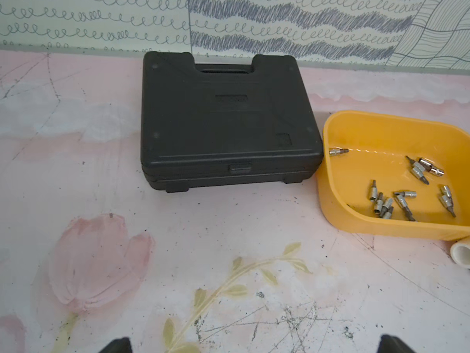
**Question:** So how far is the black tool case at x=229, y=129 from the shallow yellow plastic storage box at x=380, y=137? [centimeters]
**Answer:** Around 23.9 centimeters

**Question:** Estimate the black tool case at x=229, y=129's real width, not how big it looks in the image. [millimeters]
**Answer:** Around 221 millimeters

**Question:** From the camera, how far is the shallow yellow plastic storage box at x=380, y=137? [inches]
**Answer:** Around 15.9 inches

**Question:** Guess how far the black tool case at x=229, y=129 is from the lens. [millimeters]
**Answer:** Around 328 millimeters

